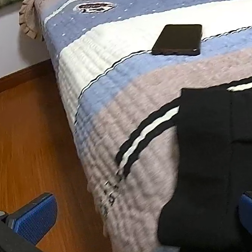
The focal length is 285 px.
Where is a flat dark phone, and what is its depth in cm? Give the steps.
Location: (177, 39)
Edge pixels: (156, 40), (201, 40)
Apparent size = 201 − 156 = 45 px
Actual size ≈ 7.8 cm
Depth = focal length × actual size / apparent size = 285 × 7.8 / 45 = 49.4 cm
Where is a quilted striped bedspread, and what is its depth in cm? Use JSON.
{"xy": [189, 64], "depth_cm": 38.4}
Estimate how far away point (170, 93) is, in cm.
31.8
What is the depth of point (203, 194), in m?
0.176
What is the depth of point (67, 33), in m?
0.665
